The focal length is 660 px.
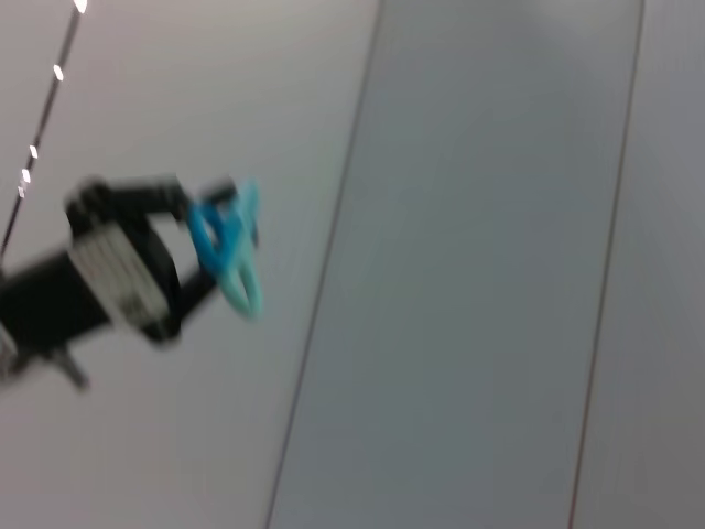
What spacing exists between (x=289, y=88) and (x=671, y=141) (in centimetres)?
48.5

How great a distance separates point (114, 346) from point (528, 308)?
1.457 feet

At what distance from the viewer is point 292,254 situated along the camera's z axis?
0.840m

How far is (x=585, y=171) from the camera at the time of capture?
1.864ft

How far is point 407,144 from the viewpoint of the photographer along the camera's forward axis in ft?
2.567

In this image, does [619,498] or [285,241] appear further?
[285,241]

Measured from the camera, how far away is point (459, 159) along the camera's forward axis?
0.700 metres

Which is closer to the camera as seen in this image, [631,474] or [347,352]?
[631,474]

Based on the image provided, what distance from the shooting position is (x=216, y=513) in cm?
77.6

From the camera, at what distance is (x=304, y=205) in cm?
85.2

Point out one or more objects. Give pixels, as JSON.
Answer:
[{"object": "scissors", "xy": [234, 263]}]

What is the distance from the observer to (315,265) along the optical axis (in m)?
0.856

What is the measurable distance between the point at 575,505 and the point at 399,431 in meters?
0.208

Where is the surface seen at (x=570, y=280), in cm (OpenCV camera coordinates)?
(17.2, 1.2, 54.7)

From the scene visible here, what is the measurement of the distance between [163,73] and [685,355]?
2.014 ft

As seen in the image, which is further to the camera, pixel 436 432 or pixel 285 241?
pixel 285 241

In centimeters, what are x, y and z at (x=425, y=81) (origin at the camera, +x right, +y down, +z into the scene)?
(7.8, -21.9, 79.0)

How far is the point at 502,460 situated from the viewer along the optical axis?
0.546 meters
